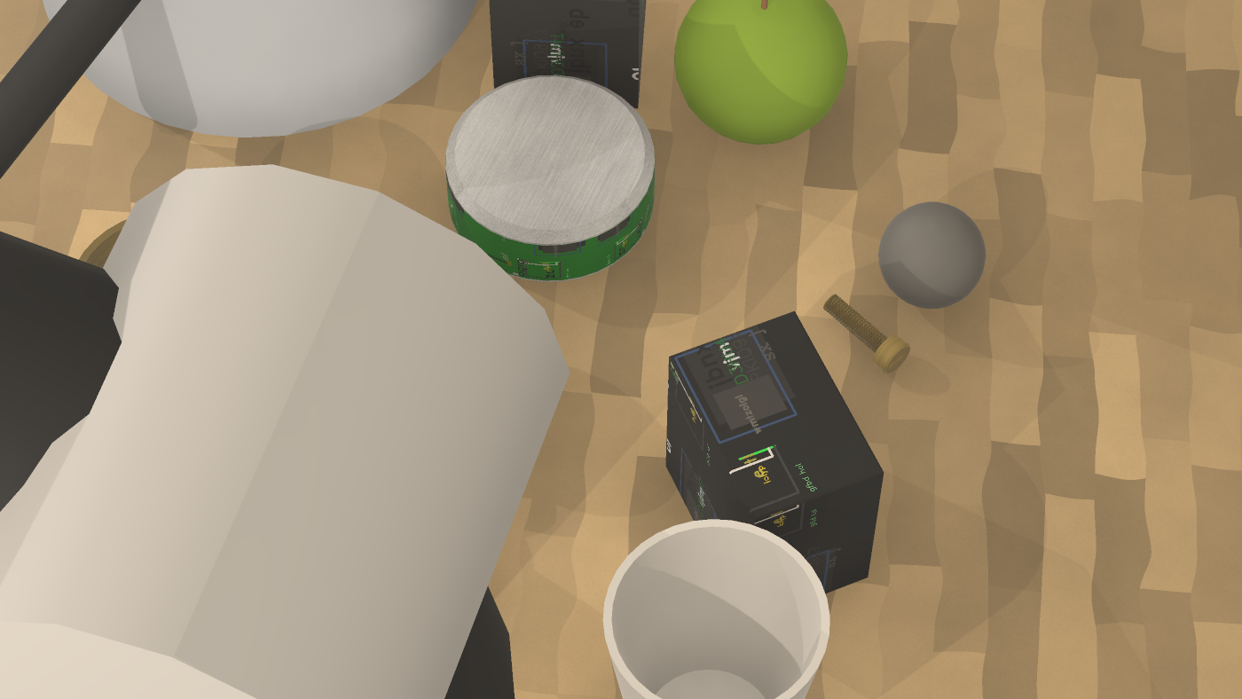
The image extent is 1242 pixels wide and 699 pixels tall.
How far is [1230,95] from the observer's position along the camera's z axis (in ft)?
4.110

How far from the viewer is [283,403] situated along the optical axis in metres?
0.494

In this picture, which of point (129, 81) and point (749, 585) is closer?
point (749, 585)

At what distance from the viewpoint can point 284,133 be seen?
4.065ft

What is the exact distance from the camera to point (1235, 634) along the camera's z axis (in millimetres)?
1114

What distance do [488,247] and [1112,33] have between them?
0.293 meters

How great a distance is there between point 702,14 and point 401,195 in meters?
0.146

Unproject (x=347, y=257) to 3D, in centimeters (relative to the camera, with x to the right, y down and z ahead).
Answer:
(-4.7, -1.6, 51.0)

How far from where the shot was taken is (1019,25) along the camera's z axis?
127.3 centimetres

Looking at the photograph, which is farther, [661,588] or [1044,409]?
[1044,409]

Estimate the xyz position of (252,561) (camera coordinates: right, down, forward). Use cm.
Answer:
(-6.0, 3.5, 48.0)

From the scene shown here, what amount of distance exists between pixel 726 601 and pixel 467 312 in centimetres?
56.3

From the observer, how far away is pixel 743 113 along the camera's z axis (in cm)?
119.7

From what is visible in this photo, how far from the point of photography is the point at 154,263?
1.699 ft

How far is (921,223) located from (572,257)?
0.459 feet

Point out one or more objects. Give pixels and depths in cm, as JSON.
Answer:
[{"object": "ball", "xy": [931, 255], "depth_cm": 116.1}, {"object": "bolt", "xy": [869, 335], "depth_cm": 117.4}]

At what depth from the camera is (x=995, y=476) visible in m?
1.151

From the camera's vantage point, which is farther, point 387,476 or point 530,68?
point 530,68
